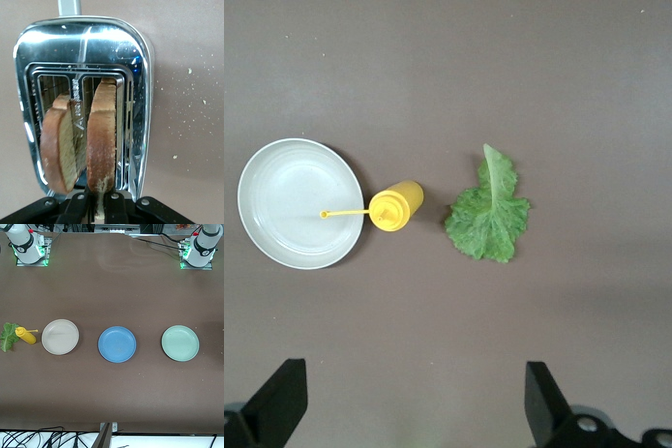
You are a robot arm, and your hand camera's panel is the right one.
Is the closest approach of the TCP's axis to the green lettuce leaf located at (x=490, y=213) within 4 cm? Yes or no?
No
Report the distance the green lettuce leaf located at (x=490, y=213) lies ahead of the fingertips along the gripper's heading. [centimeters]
38.1 cm along the approach axis.
